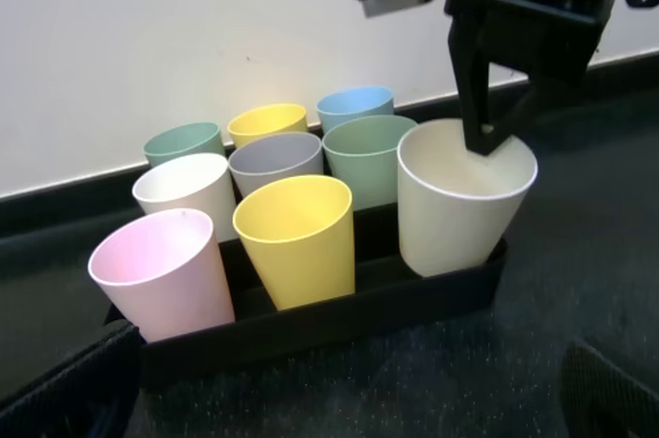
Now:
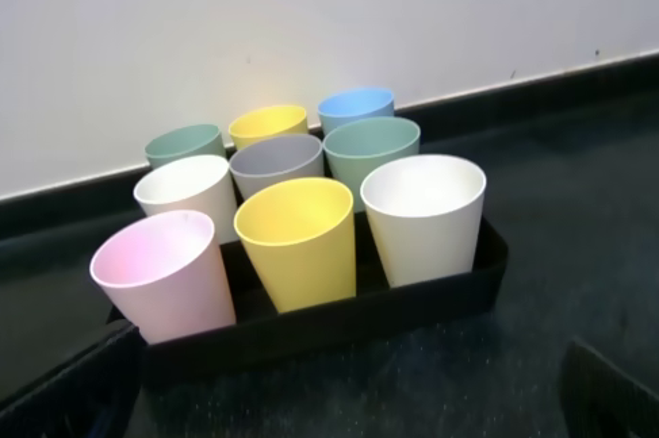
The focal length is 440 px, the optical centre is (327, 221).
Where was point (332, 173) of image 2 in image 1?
[331, 171]
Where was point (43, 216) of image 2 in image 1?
[42, 215]
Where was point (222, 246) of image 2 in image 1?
[221, 244]
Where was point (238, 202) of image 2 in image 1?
[237, 199]
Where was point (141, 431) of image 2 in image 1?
[139, 430]
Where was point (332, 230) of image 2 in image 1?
[330, 227]
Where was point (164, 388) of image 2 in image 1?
[162, 387]
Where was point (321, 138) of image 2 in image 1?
[320, 136]
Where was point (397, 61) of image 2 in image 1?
[396, 59]
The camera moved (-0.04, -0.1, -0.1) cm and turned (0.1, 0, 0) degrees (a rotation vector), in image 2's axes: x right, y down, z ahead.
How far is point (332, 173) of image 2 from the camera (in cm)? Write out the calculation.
Same point in image 1: (331, 171)
Lens distortion: small
Without the rotation = (331, 171) rotated by (-0.1, 0, 0) degrees = (331, 172)
Shift in x = 331 − 332 = -1 px, too small to triangulate
Depth ≈ 35.1 cm
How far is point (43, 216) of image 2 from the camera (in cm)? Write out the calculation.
Same point in image 1: (42, 215)
Lens distortion: small
Without the rotation = (42, 215) rotated by (-0.1, 0, 0) degrees = (42, 216)
Shift in x = 42 − 43 = -1 px, too small to triangulate
Depth ≈ 49.7 cm
